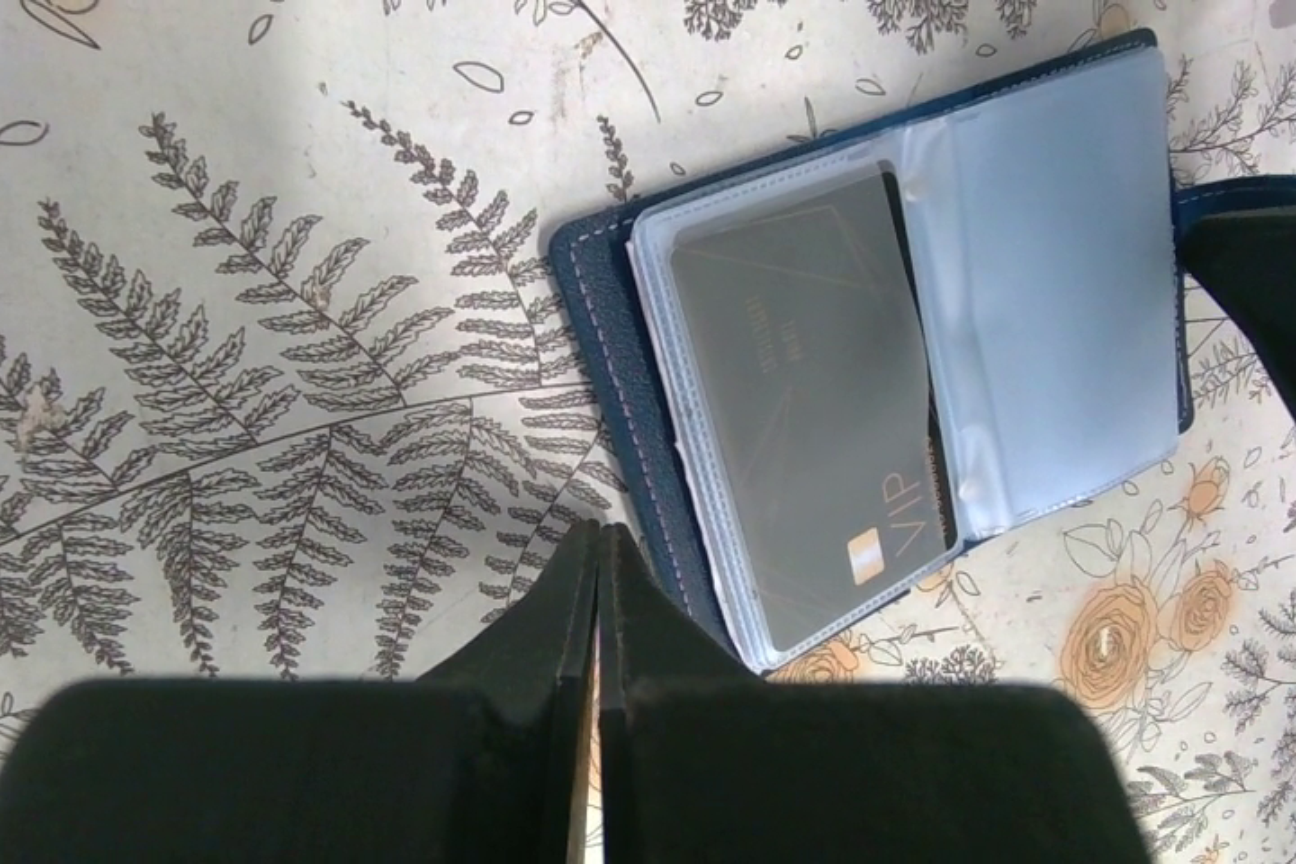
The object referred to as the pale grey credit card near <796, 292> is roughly eight centimetres long.
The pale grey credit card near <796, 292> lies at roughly fifteen centimetres from the camera.
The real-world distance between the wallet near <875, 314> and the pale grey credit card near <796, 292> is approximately two centimetres.
